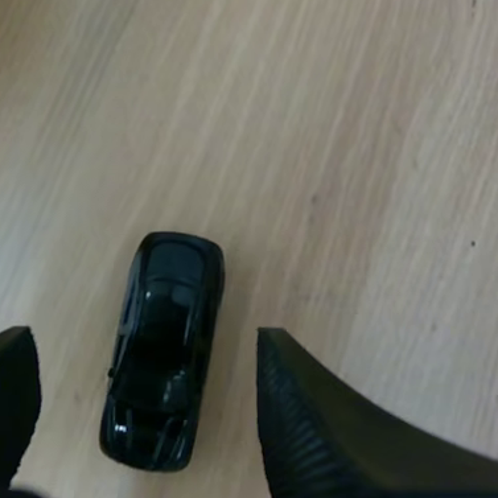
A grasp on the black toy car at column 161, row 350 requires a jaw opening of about 27mm.
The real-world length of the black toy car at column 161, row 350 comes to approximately 65mm.
